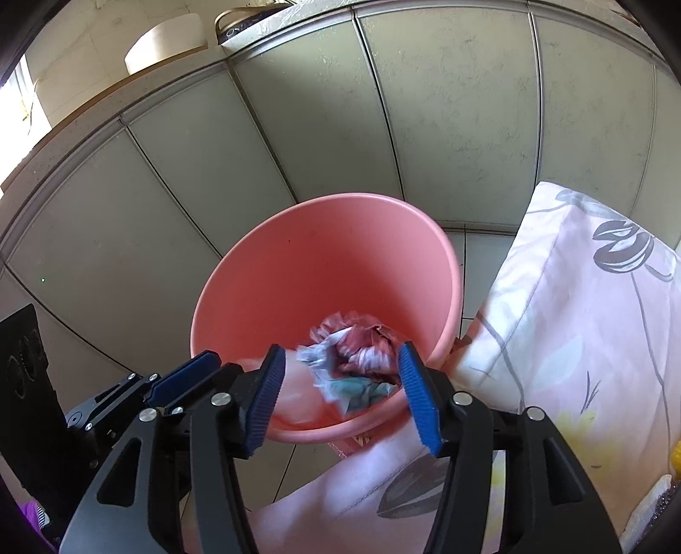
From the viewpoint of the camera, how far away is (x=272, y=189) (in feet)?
2.552

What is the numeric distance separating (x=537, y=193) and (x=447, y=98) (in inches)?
17.38

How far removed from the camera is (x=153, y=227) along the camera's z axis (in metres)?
0.434

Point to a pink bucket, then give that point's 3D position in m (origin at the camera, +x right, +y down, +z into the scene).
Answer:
[340,264], at (-0.001, -0.020, 0.309)

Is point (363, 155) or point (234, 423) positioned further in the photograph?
point (363, 155)

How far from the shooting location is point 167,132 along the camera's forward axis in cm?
41.2

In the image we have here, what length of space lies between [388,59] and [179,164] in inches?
20.85

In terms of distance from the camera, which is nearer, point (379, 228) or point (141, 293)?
point (379, 228)

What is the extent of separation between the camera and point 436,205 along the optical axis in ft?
2.399

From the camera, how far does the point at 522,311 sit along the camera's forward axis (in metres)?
0.130

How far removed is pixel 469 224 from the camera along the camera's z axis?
0.741 m

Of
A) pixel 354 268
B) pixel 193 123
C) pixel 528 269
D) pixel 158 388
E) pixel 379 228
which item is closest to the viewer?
pixel 158 388

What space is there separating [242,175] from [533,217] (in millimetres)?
694

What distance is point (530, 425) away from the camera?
0.191 ft

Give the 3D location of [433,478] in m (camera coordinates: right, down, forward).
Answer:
(0.045, 0.098, 0.097)

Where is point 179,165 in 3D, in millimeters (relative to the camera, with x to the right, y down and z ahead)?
(-365, -261, 467)

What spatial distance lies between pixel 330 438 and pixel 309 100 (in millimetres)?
721

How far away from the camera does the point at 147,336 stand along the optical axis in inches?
17.21
